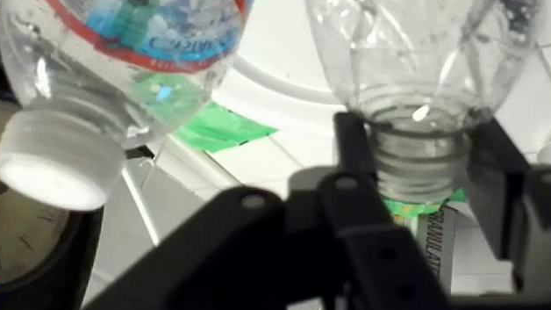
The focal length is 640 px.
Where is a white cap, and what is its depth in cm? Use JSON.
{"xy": [56, 160], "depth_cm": 14.4}
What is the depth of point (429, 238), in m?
0.524
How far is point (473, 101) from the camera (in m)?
0.147
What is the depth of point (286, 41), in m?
0.406
